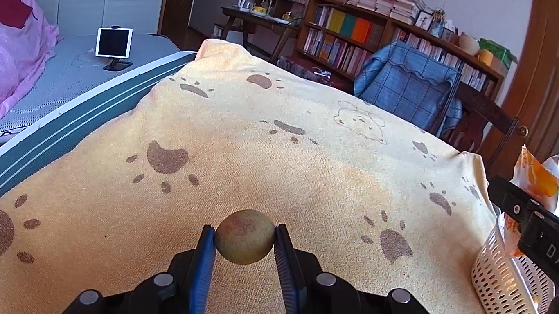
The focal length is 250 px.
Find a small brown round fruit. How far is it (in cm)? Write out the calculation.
Position in the image: (245, 236)
Opposite edges: (244, 210), (244, 264)
Apparent span = 264 - 210 = 54 px
Real span ≈ 2.6 cm
Distance = focal length × real span / apparent span = 250 × 2.6 / 54 = 12.0 cm
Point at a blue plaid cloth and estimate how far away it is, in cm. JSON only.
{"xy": [402, 81], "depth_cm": 113.4}
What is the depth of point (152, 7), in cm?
283.6
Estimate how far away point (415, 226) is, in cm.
23.4
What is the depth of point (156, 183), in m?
0.202
